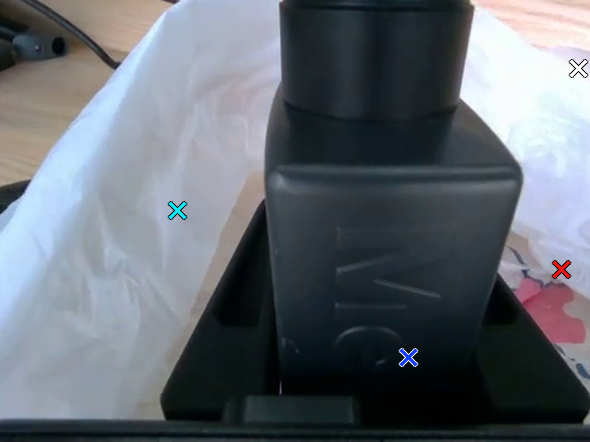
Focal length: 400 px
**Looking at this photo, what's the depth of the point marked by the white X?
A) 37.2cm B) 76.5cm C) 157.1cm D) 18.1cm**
D

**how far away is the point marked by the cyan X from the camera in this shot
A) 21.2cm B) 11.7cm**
B

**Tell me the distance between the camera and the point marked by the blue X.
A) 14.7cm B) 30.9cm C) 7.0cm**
C

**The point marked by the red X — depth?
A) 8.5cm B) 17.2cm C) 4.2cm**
B

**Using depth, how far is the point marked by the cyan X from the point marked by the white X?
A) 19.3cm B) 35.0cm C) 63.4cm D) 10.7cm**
A

